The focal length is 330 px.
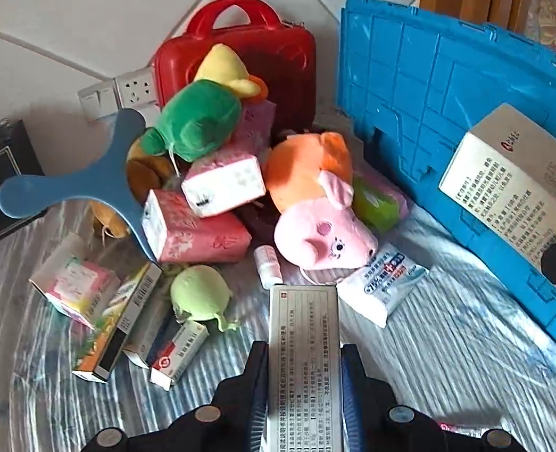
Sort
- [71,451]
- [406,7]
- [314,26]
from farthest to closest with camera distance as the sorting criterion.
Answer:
[314,26] > [406,7] > [71,451]

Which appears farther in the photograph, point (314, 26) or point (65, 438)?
point (314, 26)

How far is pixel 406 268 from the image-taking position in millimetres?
397

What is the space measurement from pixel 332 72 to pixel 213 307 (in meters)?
0.746

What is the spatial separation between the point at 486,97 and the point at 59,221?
679 mm

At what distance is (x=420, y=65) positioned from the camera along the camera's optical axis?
1.084 ft

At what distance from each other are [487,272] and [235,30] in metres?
0.585

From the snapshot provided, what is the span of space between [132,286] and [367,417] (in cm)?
33.5

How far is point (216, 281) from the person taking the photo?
14.30 inches

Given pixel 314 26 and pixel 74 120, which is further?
pixel 314 26

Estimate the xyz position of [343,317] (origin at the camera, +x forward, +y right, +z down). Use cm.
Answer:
(37.1, 7.8, 10.7)

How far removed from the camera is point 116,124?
44.7 centimetres

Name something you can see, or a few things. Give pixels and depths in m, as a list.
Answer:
- white wipes pack [382, 282]: 0.381 m
- striped tablecloth [462, 372]: 0.306 m
- blue three-armed boomerang [90, 175]: 0.369 m
- blue crate [462, 85]: 0.290 m
- red case [249, 53]: 0.525 m
- narrow white medicine box [304, 378]: 0.108 m

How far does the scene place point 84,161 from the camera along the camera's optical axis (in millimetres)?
623

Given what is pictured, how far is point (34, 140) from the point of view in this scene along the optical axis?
526mm

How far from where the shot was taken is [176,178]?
0.438m

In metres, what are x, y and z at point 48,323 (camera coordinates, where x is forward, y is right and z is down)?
(0.362, -0.326, 0.122)

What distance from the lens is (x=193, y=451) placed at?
0.059 m
